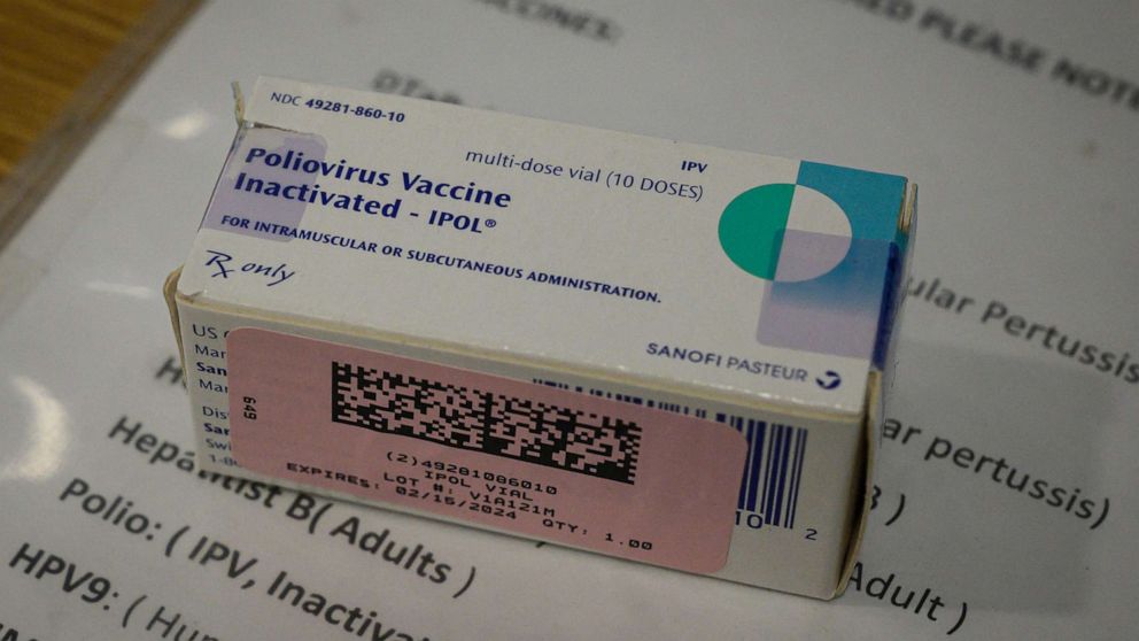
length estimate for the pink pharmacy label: 5 cm
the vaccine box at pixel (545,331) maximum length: 7 cm
